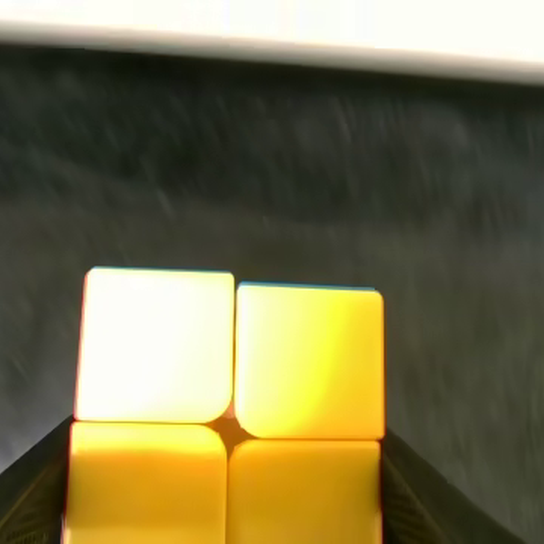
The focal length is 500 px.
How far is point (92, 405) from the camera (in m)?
0.08
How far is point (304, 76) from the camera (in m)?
0.25
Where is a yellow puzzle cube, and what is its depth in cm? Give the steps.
Pixel: (147, 469)
Edge pixels: (68, 483), (225, 483)
Span in the image = 225 - 68 = 157 px
Real span: about 2.6 cm
Depth = focal length * real span / span in the image = 500 * 2.6 / 157 = 8.3 cm
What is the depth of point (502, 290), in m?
0.23
